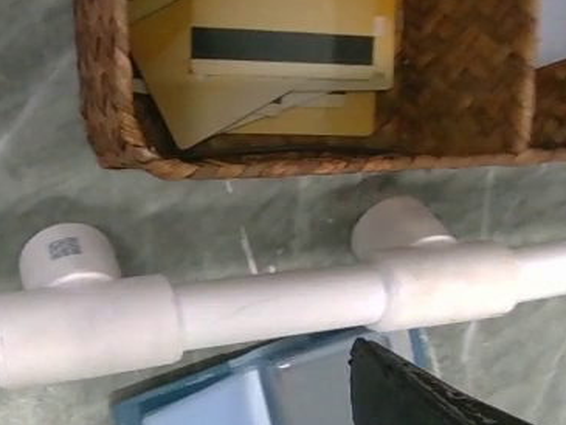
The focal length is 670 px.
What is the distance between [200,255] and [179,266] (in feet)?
0.036

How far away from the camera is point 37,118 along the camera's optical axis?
26.2 cm

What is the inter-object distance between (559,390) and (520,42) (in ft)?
0.737

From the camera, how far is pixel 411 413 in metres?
0.110

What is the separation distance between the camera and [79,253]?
23.8 cm

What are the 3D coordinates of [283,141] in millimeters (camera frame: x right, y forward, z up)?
(-1, 307, 31)

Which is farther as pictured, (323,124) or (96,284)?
(323,124)

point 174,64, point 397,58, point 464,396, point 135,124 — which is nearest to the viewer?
point 464,396

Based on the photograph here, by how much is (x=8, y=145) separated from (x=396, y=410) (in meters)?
0.200

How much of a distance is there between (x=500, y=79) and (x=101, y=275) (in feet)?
0.550

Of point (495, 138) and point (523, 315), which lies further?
point (523, 315)

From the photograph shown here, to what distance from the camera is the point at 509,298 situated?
0.970ft

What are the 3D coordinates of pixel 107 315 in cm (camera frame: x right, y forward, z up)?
(-6.0, 22.1, -3.5)

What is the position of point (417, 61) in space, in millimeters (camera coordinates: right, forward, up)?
(58, 318, 67)

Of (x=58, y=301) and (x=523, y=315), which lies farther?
(x=523, y=315)

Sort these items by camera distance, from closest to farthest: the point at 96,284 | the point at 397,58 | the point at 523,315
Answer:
the point at 96,284 → the point at 397,58 → the point at 523,315

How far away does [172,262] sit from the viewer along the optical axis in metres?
0.293

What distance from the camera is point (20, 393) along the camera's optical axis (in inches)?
10.58

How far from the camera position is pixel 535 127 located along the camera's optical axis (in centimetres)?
36.4

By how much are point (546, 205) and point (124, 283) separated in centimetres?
24.4

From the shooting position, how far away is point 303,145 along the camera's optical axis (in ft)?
1.022

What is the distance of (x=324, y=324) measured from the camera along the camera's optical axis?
265 millimetres

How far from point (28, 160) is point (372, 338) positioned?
0.580ft
